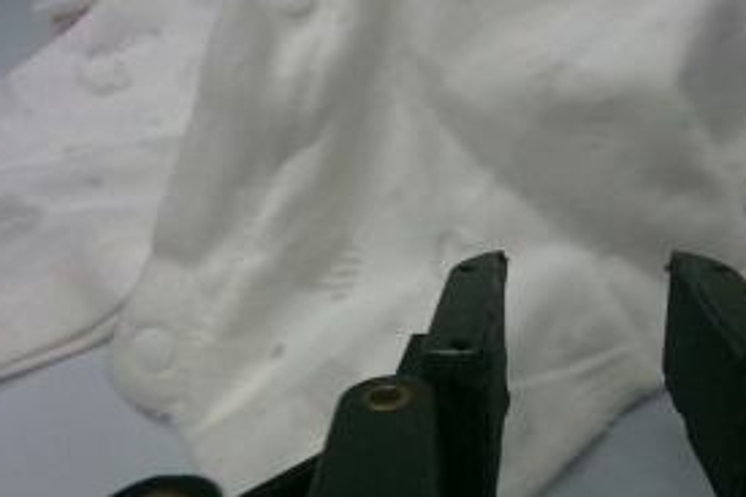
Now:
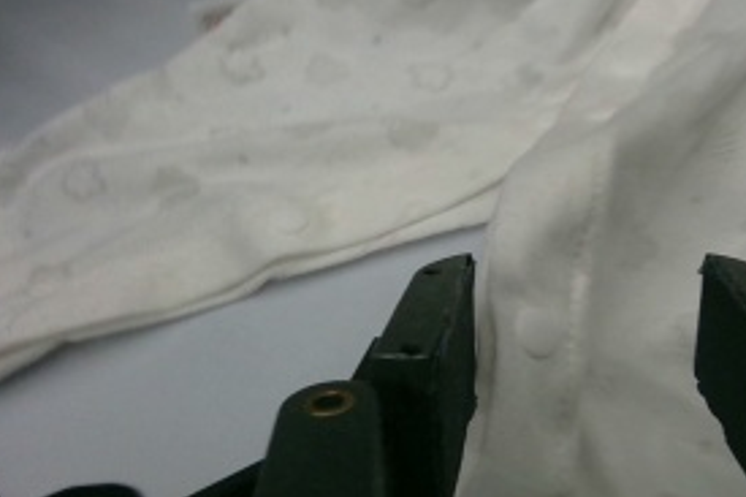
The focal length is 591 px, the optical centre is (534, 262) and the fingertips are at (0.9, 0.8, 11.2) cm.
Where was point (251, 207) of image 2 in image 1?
[101, 239]
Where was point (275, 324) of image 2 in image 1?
[126, 377]
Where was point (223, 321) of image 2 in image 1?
[66, 377]
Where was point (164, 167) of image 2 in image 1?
out of view
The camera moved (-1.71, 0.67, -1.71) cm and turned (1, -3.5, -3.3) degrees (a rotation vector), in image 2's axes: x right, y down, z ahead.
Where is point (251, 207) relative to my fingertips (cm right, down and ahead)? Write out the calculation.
Same point in image 1: (101, 239)
Lens distortion: small
Without the rotation = (101, 239) rotated by (-1, 3.5, 3.3) degrees = (156, 227)
Parallax in x = 156 - 251 = -95 px
Pixels from centre = 156 - 534 = -378 px
Depth = (focal length * move right - pixels from centre * move ahead) / parallax = (591 * (-1.71) - (-378) * (-1.71)) / (-95) = (-1010.61 - 646.38) / (-95) = -1656.99 / (-95) = 17.4 cm
Right of the camera = (x - centre x) * depth / focal length = (251 - 534) * 17.4 / 591 = -8.3 cm
Down from the camera = (y - centre y) * depth / focal length = (207 - 262) * 17.4 / 591 = -1.6 cm
From the fingertips = (right, down, depth) - fingertips = (-8.3, -1.6, 17.4) - (0.9, 0.8, 11.2) = (-9.2, -2.4, 6.2) cm
Between the fingers? no
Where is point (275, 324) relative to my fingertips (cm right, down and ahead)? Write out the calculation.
Same point in image 1: (126, 377)
Lens distortion: small
Without the rotation = (126, 377) rotated by (-1, 3.5, 3.3) degrees = (170, 361)
Parallax in x = 170 - 275 = -105 px
Pixels from centre = 170 - 534 = -364 px
Depth = (focal length * move right - pixels from centre * move ahead) / parallax = (591 * (-1.71) - (-364) * (-1.71)) / (-105) = (-1010.61 - 622.44) / (-105) = -1633.05 / (-105) = 15.6 cm
Right of the camera = (x - centre x) * depth / focal length = (275 - 534) * 15.6 / 591 = -6.8 cm
Down from the camera = (y - centre y) * depth / focal length = (324 - 262) * 15.6 / 591 = 1.6 cm
From the fingertips = (right, down, depth) - fingertips = (-6.8, 1.6, 15.6) - (0.9, 0.8, 11.2) = (-7.7, 0.8, 4.4) cm
Between the fingers? no
